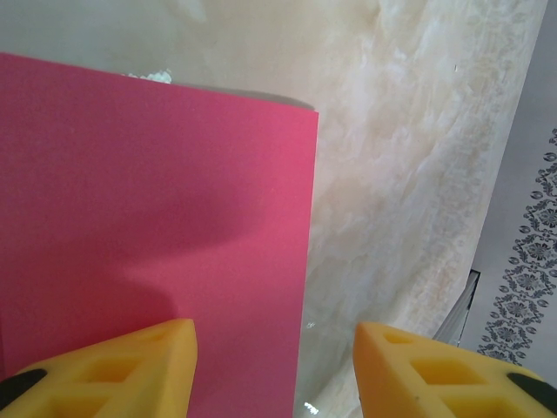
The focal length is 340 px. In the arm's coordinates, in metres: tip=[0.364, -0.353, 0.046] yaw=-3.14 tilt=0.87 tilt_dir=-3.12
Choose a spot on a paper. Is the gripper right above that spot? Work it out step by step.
Paper: at (155, 199)
Going straight down, the gripper lands at: (224, 304)
Offset right in the picture ~ -0.017 m
Offset up in the picture ~ 0.039 m
Picture right, in the arm's axes = (cos(yaw), sin(yaw)) = (cos(-3.14), sin(-3.14)) = (-1.000, -0.002)
Picture up, in the arm's axes = (-sin(yaw), cos(yaw)) = (0.002, -1.000)
Move = offset right * picture right + offset up * picture up = -0.017 * (-1.000, -0.002) + 0.039 * (0.002, -1.000) = (0.017, -0.039) m
Goal = tip + move = (0.364, -0.353) + (0.017, -0.039) = (0.381, -0.392) m
Length of the move = sqrt(0.017**2 + (-0.039)**2) = 0.043 m
Lined up (within 0.02 m)? 0.043 >= 0.02, so no
